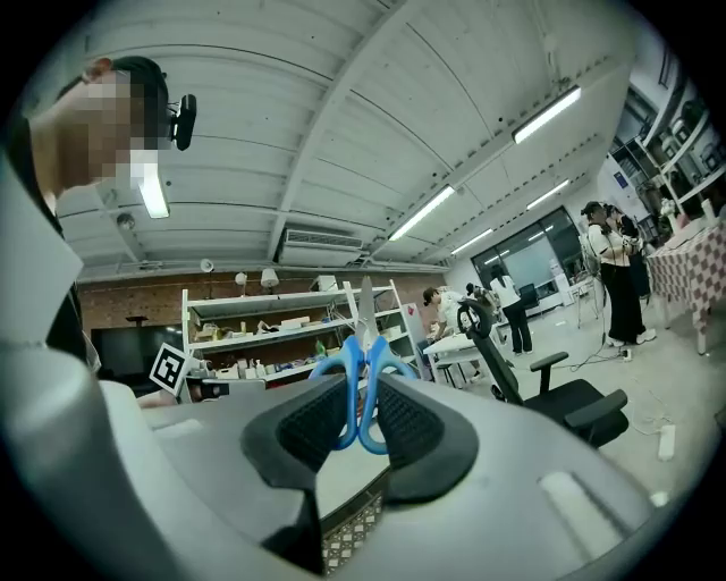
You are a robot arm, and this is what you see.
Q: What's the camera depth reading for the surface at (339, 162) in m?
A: 1.53 m
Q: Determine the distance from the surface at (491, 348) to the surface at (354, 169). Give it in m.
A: 2.01 m
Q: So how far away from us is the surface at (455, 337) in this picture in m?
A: 1.99 m
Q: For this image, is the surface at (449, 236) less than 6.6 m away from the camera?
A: Yes
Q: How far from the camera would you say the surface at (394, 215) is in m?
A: 2.65 m
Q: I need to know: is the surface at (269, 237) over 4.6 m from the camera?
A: No
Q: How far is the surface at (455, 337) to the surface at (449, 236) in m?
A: 2.88 m
